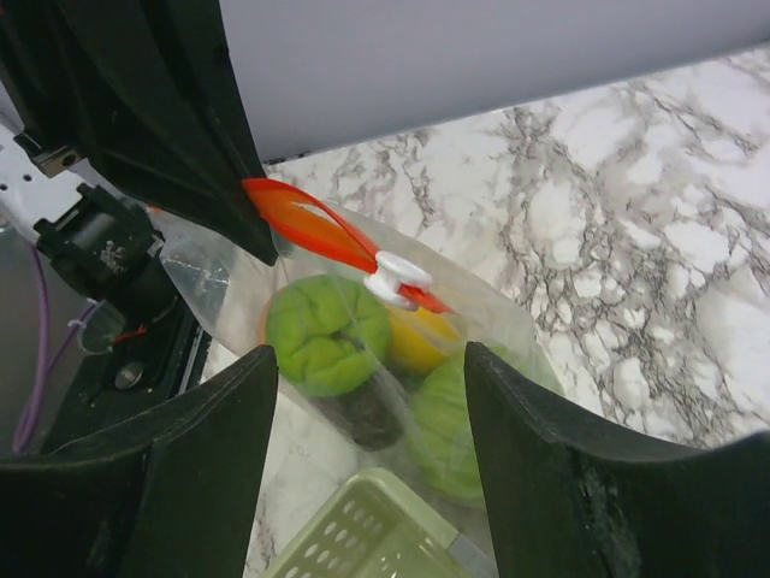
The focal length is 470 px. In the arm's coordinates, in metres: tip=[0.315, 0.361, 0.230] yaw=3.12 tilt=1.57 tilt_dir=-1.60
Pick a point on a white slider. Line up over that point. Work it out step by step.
White slider: at (397, 271)
Where the gripper would land: (457, 524)
Gap right in the image: about 0.014 m, after correcting for the viewing angle (in raw pixels, the point is left of the landing spot)
Gap up in the image: about 0.017 m
Image right, in the arm's axes = (cos(yaw), sin(yaw)) = (cos(3.12), sin(3.12)) = (-1.000, 0.022)
Image up, in the arm's axes = (-sin(yaw), cos(yaw)) = (-0.022, -1.000)
Move = gap right * image right + gap up * image up = 0.014 * (-1.000, 0.022) + 0.017 * (-0.022, -1.000) = (-0.014, -0.017) m
Target = tip + move = (0.315, 0.361) + (-0.014, -0.017) = (0.301, 0.344) m
Length of the move = sqrt((-0.014)^2 + (-0.017)^2) = 0.022 m
Lined up before the move (within 0.02 m)? 0.022 >= 0.02, so no
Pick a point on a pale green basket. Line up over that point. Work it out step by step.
Pale green basket: at (375, 530)
Where the gripper would land: (457, 524)
Gap right in the image: about -0.049 m
Gap up in the image: about -0.006 m
Image right, in the arm's axes = (cos(yaw), sin(yaw)) = (cos(3.12), sin(3.12)) = (-1.000, 0.022)
Image up, in the arm's axes = (-sin(yaw), cos(yaw)) = (-0.022, -1.000)
Move = gap right * image right + gap up * image up = -0.049 * (-1.000, 0.022) + (-0.006) * (-0.022, -1.000) = (0.049, 0.005) m
Target = tip + move = (0.315, 0.361) + (0.049, 0.005) = (0.364, 0.366) m
Length of the move = sqrt(0.049^2 + 0.005^2) = 0.049 m
Lined up before the move (within 0.02 m)? 0.049 >= 0.02, so no
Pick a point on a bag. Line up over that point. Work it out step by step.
Bag: at (330, 322)
Where the gripper would land: (457, 524)
Gap right in the image: about -0.026 m
Gap up in the image: about 0.038 m
Image right, in the arm's axes = (cos(yaw), sin(yaw)) = (cos(3.12), sin(3.12)) = (-1.000, 0.022)
Image up, in the arm's axes = (-sin(yaw), cos(yaw)) = (-0.022, -1.000)
Move = gap right * image right + gap up * image up = -0.026 * (-1.000, 0.022) + 0.038 * (-0.022, -1.000) = (0.025, -0.039) m
Target = tip + move = (0.315, 0.361) + (0.025, -0.039) = (0.340, 0.322) m
Length of the move = sqrt(0.025^2 + (-0.039)^2) = 0.046 m
Lined up before the move (within 0.02 m)? 0.046 >= 0.02, so no
